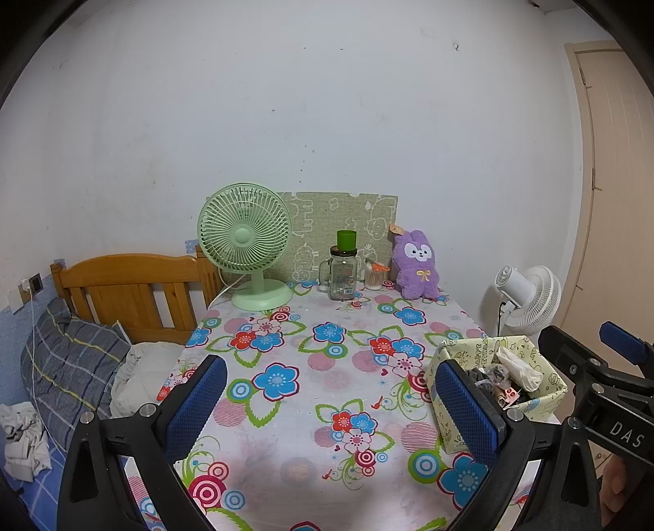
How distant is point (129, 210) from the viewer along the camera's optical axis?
63.3 cm

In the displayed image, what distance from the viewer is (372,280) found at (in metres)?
0.75

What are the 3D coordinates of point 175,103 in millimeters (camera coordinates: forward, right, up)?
(520, -482, 568)

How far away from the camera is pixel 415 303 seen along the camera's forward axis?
0.68 meters

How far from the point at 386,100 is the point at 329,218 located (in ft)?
1.38

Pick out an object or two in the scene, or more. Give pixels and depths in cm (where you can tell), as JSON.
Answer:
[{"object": "purple bunny", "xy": [417, 265], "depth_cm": 69.4}, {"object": "pillow", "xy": [70, 364]}, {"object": "bed headboard", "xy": [127, 286], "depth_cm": 70.6}, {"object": "jar", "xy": [342, 277], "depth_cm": 66.8}]

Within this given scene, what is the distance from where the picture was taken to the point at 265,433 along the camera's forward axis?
306mm

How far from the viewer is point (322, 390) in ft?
1.29

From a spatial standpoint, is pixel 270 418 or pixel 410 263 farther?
pixel 410 263

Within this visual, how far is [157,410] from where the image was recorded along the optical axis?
64 millimetres

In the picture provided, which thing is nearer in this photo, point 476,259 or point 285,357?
point 285,357

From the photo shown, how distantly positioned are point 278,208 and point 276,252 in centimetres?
10.0

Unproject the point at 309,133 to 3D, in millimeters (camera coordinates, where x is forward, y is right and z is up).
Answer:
(628, -58, 436)

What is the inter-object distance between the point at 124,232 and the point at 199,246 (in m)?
0.34

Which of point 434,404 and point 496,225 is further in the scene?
point 496,225

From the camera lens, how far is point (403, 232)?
0.75 metres

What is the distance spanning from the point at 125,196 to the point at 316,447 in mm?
920

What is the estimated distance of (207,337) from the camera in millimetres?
512
